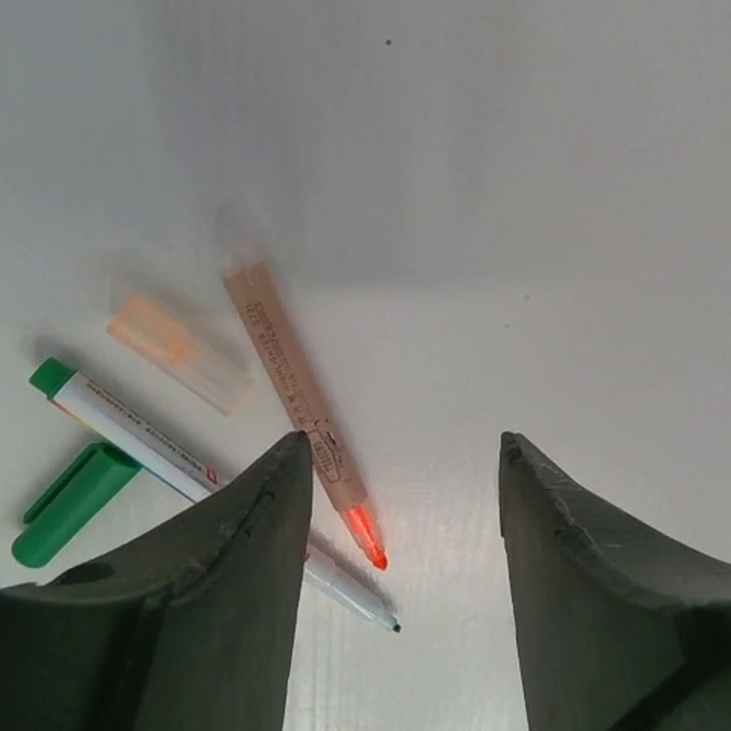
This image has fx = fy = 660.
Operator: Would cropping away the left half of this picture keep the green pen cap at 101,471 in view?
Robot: No
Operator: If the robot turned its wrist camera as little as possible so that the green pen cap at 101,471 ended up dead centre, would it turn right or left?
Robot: Left
